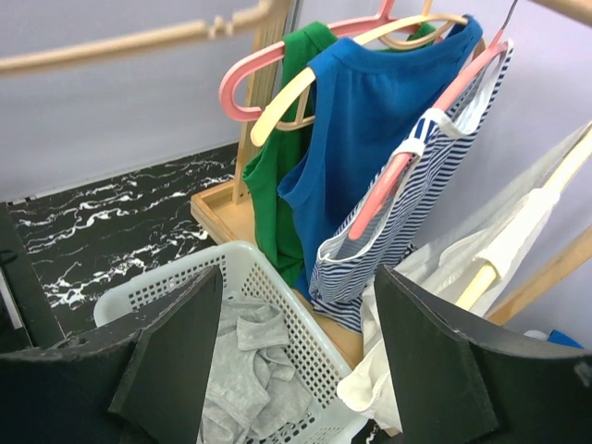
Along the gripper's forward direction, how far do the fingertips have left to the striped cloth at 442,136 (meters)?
about 0.204 meters
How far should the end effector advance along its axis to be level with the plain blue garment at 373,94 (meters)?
about 0.311 meters
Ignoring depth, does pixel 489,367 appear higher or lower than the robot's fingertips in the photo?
lower
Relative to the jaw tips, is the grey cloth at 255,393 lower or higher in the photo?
lower
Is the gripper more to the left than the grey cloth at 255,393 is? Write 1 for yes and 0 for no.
0
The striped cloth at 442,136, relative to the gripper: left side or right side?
right
